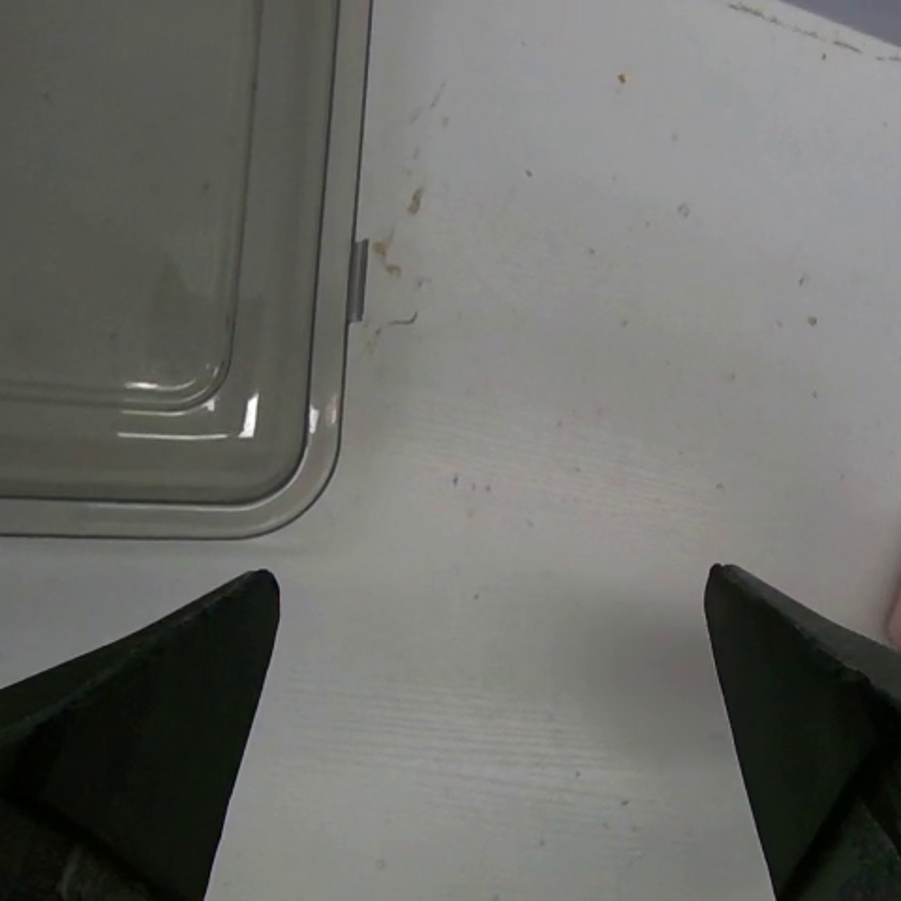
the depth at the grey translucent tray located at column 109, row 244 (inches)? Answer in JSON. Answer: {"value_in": 14.1}
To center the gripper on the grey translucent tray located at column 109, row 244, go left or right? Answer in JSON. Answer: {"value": "left"}
